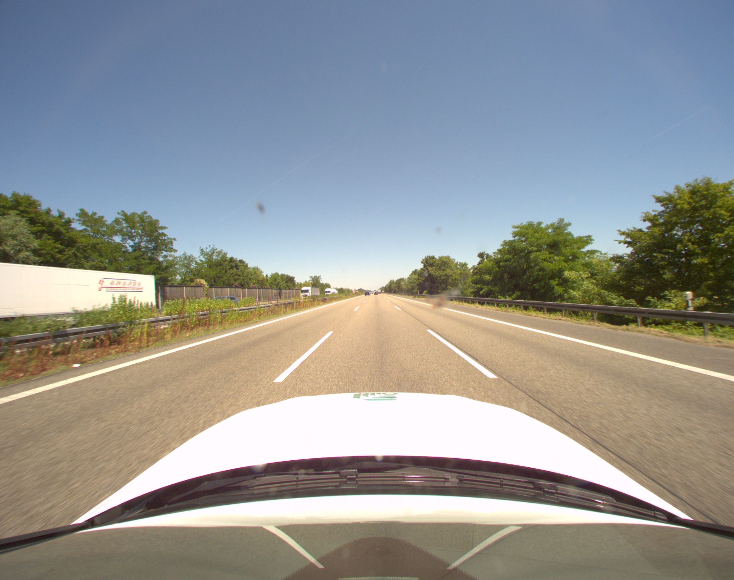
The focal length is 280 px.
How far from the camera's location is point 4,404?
412cm

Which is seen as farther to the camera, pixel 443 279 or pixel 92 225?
pixel 443 279

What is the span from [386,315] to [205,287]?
3901cm

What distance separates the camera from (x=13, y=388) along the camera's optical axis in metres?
4.89

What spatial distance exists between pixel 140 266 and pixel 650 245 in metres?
46.9

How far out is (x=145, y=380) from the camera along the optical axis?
5027 mm

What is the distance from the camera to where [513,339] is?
26.9 ft

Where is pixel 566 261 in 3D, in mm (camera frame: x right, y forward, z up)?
(17650, 23986, 2484)

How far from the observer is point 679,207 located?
11498 millimetres

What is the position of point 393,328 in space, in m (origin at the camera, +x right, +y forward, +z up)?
(1.12, 11.50, -1.58)

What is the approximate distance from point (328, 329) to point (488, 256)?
30809 millimetres

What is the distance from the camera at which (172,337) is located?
956 centimetres

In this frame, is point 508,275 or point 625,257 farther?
point 508,275

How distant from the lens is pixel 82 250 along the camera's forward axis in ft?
98.9

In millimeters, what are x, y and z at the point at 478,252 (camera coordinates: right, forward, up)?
(15450, 37859, 5131)

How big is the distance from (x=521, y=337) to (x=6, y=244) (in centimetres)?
3899

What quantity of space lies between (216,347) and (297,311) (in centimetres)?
1535

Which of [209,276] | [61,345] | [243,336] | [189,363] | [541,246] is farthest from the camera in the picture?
[209,276]

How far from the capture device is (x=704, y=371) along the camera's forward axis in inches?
188

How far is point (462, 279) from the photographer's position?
43.9 m

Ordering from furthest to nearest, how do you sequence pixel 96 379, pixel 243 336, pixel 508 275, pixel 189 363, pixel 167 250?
pixel 167 250 → pixel 508 275 → pixel 243 336 → pixel 189 363 → pixel 96 379

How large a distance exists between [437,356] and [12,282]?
23252 millimetres

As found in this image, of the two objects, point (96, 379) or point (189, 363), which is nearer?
point (96, 379)
